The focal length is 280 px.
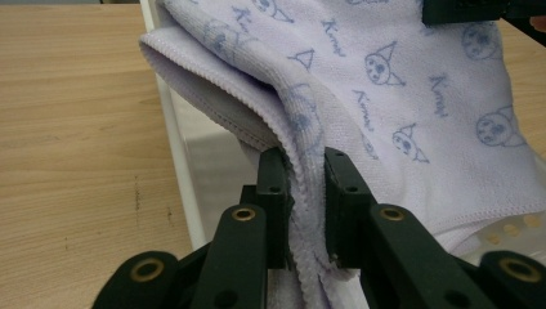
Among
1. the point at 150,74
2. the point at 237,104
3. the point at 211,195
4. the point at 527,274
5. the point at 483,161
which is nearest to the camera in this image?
the point at 527,274

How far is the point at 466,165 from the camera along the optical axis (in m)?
0.174

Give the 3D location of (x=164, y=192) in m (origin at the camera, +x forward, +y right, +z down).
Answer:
(0.210, -0.082, 0.028)

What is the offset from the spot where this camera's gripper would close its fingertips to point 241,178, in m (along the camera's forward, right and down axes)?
(0.113, -0.035, 0.012)

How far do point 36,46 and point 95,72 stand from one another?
72 mm

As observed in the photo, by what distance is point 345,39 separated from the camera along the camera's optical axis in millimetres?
171

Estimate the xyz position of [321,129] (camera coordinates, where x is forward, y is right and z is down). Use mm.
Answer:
(99, 17, -9)

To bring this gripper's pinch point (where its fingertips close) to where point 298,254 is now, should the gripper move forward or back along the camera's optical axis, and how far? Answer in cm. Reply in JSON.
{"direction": "back", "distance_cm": 2.5}

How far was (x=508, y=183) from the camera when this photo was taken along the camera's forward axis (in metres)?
0.167

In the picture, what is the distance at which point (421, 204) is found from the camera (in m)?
0.164

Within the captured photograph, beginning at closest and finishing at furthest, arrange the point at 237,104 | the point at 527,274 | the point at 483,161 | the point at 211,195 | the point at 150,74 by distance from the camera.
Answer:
1. the point at 527,274
2. the point at 237,104
3. the point at 483,161
4. the point at 211,195
5. the point at 150,74

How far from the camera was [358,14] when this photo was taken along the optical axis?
6.83 inches

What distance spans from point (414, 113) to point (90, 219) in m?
0.225

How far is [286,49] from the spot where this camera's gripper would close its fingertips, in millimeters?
72

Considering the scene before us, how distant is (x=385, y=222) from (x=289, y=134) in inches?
1.71

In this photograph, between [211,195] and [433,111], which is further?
[211,195]

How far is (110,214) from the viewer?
0.194 m

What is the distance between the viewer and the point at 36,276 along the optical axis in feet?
0.544

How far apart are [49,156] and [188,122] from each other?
0.107 metres

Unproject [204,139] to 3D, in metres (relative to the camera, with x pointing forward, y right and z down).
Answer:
(0.243, -0.060, -0.013)

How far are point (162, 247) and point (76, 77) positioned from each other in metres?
0.195

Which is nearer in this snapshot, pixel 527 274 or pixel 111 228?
pixel 527 274

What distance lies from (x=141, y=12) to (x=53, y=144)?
0.214m

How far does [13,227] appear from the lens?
0.589 ft

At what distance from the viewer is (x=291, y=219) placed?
0.091 metres

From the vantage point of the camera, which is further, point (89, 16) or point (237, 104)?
point (89, 16)

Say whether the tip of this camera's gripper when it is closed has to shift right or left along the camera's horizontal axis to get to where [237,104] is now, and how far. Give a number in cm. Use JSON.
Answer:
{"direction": "left", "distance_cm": 2.3}
